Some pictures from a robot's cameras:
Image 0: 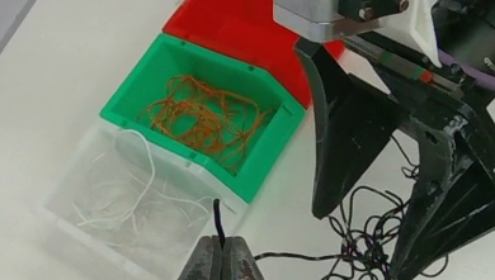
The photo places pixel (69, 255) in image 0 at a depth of 59 centimetres.
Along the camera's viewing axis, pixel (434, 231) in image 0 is 29 centimetres out.
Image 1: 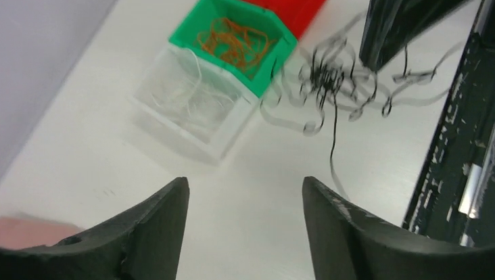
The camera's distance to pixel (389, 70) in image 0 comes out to 27 centimetres.
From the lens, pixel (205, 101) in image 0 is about 64 centimetres away.
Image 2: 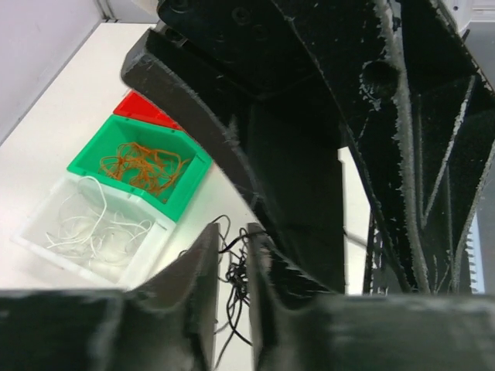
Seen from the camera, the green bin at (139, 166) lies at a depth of 55 centimetres.
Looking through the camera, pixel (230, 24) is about 10 centimetres away.
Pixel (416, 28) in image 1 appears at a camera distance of 17 centimetres.
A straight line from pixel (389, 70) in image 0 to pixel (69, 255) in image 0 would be 45 centimetres long.
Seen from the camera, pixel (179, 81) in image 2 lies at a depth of 10 centimetres.
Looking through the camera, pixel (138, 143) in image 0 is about 56 centimetres away.
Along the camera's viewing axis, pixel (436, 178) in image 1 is 40 centimetres out.
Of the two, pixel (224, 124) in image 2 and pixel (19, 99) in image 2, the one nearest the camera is pixel (224, 124) in image 2.
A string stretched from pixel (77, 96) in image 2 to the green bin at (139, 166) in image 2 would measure 29 centimetres.
